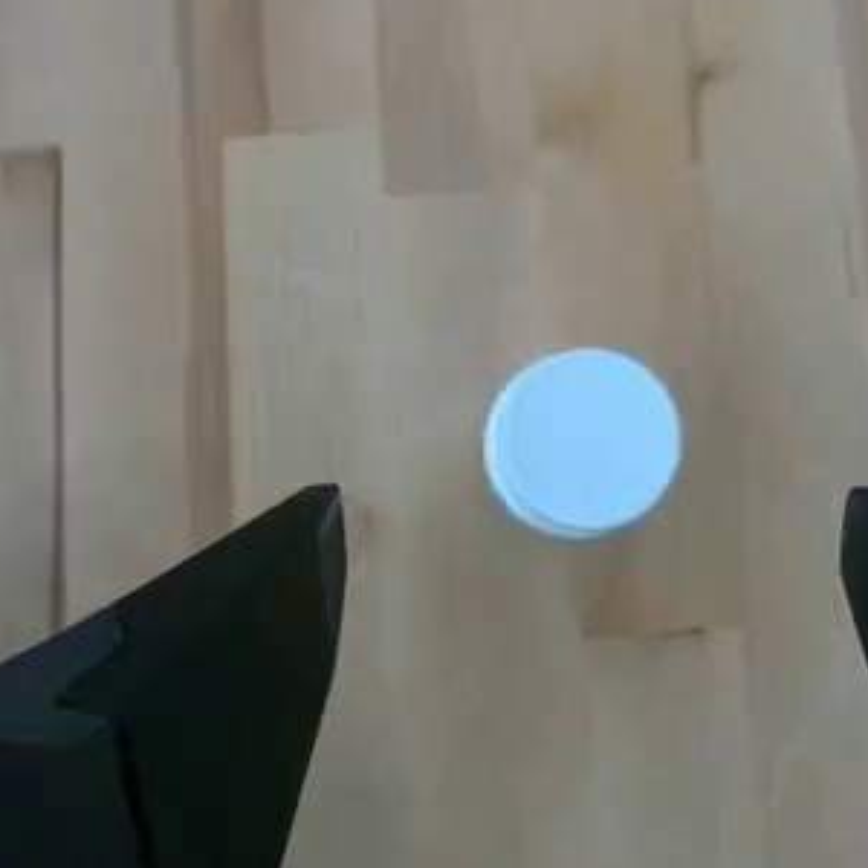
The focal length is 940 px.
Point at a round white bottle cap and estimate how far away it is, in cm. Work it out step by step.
Location: (580, 444)
Endpoints: (516, 377), (649, 510)
Apparent size = √((649 − 516)² + (510 − 377)²) = 188 px
Physical size ≈ 3.6 cm
Distance from the camera = focal length × physical size ÷ apparent size = 940 × 3.6 ÷ 188 = 18.0 cm
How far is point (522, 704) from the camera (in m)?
0.240
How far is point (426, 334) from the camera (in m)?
0.253
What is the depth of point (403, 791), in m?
0.236
